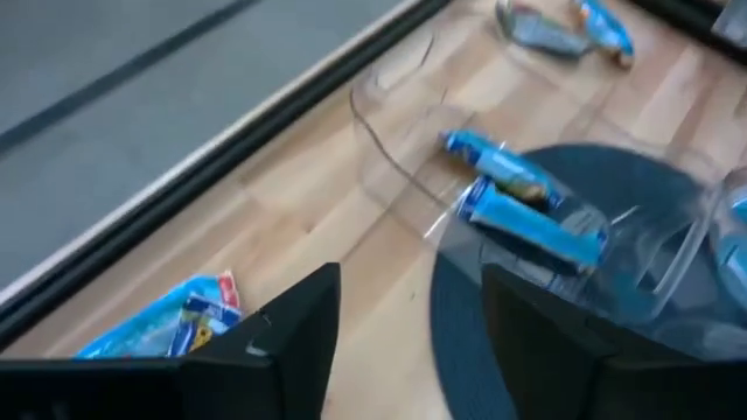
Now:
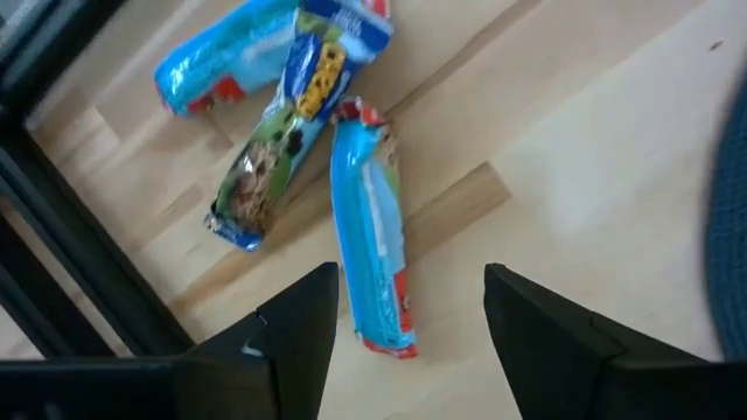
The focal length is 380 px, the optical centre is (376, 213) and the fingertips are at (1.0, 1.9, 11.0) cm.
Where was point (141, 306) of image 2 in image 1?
out of view
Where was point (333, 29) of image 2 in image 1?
[204, 318]
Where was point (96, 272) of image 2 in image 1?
out of view
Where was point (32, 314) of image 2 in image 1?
out of view
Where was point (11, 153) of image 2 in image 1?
out of view
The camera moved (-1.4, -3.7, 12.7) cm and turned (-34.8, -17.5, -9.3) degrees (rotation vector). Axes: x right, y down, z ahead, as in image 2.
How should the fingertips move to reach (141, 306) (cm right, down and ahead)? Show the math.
Same point in image 1: out of view, so can't triangulate
Depth ≈ 22.1 cm
Right of the camera ≈ -13.9 cm
Down from the camera ≈ 5.5 cm
From the fingertips = (right, down, depth) - fingertips = (-13.9, 5.5, 22.1) - (1.0, 1.9, 11.0) = (-14.9, 3.6, 11.1) cm
Between the fingers? no
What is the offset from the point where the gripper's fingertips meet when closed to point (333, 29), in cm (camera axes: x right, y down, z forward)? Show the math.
Same point in image 1: (204, 318)
Lens distortion: small
With the camera's turn undone = (204, 318) rotated by (34.8, 17.5, 9.3) degrees = (334, 61)
Parallax in y = 61 - 29 = 32 px
Pixels from centre = 61 - 213 = -152 px
Depth = (focal length × move down - pixels from centre × move ahead) / parallax = (380 × (-3.7) - (-152) × 12.7) / 32 = (-1406 - (-1930.4)) / 32 = 524.4 / 32 = 16.4 cm
Right of the camera = (x - centre x) × depth / focal length = (333 - 376) × 16.4 / 380 = -1.9 cm
Down from the camera = (y - centre y) × depth / focal length = (29 - 213) × 16.4 / 380 = -7.9 cm
From the fingertips = (right, down, depth) - fingertips = (-1.9, -7.9, 16.4) - (1.0, 1.9, 11.0) = (-2.9, -9.8, 5.4) cm
Between the fingers? no
